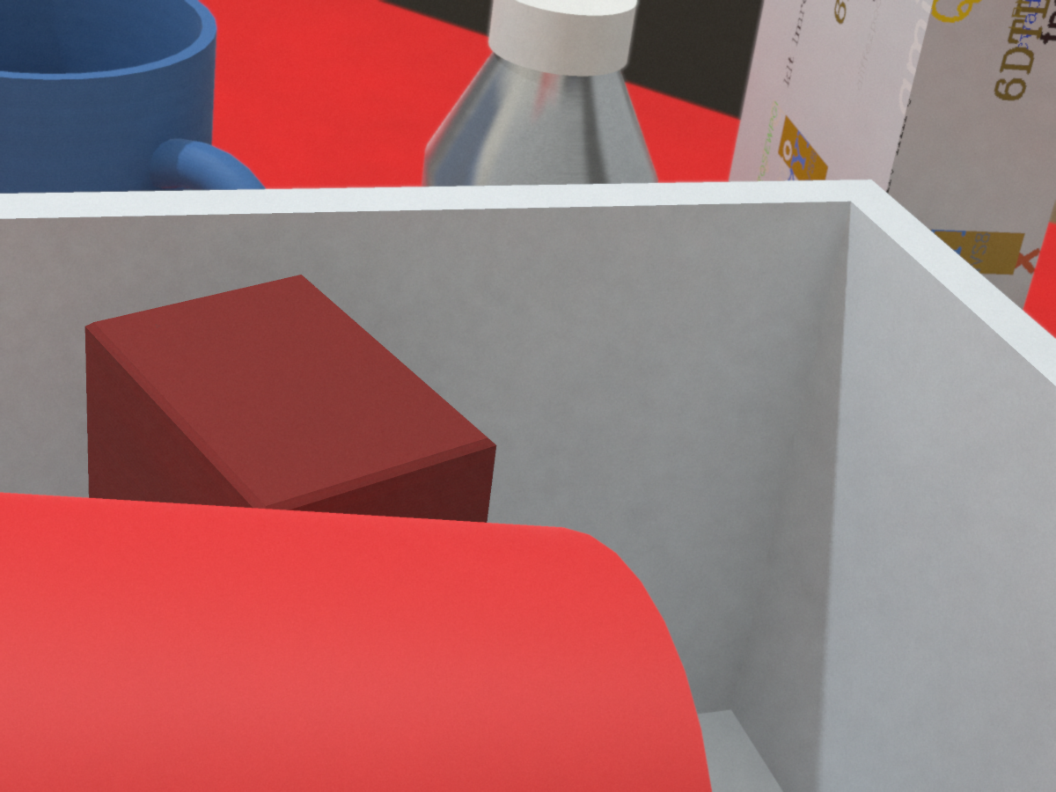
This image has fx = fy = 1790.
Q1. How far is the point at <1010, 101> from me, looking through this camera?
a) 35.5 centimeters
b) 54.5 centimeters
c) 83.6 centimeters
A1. a

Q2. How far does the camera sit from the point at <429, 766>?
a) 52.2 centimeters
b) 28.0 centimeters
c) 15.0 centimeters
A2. c

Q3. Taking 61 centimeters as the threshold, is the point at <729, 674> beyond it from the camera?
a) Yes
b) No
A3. b

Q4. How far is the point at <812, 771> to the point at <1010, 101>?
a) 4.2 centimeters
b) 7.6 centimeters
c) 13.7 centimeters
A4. c

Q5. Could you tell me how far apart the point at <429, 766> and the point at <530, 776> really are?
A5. 0.9 centimeters.

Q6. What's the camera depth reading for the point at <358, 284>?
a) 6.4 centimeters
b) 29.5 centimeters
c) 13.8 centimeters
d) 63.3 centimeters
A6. b

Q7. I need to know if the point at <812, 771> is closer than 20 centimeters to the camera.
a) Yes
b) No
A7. b

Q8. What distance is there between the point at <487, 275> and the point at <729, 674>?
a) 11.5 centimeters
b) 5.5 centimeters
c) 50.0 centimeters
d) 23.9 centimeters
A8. a

